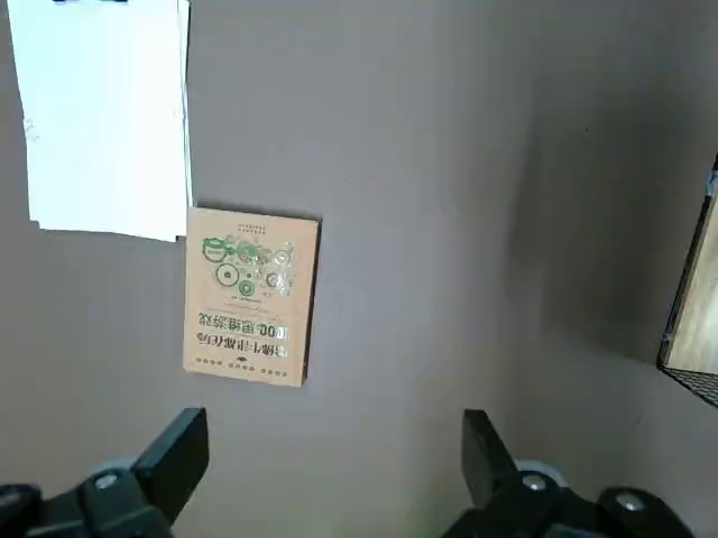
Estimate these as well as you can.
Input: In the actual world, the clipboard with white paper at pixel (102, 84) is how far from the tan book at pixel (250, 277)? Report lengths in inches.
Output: Around 12.2 inches
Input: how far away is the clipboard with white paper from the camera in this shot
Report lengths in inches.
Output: Around 21.8 inches
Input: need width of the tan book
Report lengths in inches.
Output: Around 6.8 inches
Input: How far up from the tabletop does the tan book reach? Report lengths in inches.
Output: Around 0.6 inches
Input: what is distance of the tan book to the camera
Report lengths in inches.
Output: Around 22.6 inches
